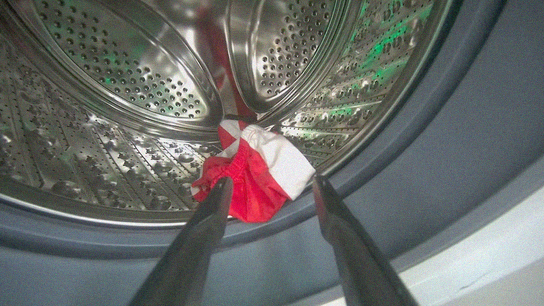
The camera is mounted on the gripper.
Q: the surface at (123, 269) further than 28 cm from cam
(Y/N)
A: N
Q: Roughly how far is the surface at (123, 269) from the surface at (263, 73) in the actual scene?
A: about 34.0 cm
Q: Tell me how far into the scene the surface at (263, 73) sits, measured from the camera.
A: about 36.9 cm
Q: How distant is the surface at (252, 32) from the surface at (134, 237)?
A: about 33.0 cm
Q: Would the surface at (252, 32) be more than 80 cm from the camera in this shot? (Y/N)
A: N
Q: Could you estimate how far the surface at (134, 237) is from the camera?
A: about 17.2 cm
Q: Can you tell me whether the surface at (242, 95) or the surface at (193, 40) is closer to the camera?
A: the surface at (193, 40)
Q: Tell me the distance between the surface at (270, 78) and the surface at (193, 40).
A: about 13.8 cm
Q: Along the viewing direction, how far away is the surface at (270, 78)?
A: about 36.8 cm
